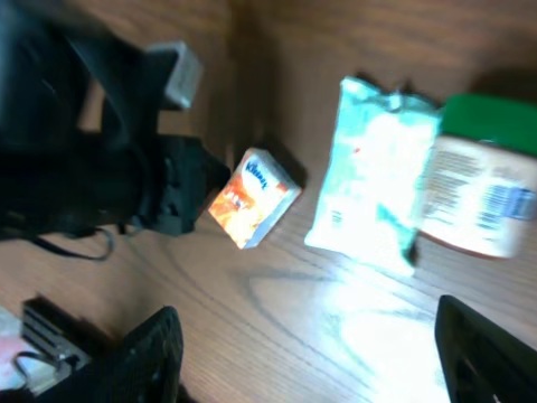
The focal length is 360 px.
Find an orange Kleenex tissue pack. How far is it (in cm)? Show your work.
Position in the image: (256, 196)
Edges: (225, 229), (279, 165)
Size in pixels = sqrt((279 - 225)**2 + (229 - 165)**2) = 84 px
True size ~ 7.5 cm
Depth = focal length * true size / size in pixels = 360 * 7.5 / 84 = 32.1 cm
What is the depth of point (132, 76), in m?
0.233
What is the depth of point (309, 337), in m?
0.322
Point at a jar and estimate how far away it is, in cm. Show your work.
Position in the image: (498, 143)
Edges: (468, 250), (510, 100)
Size in pixels = sqrt((510 - 468)**2 + (250 - 100)**2) = 156 px
True size ~ 8.1 cm
Depth = focal length * true size / size in pixels = 360 * 8.1 / 156 = 18.7 cm
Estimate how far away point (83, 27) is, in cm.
16.2
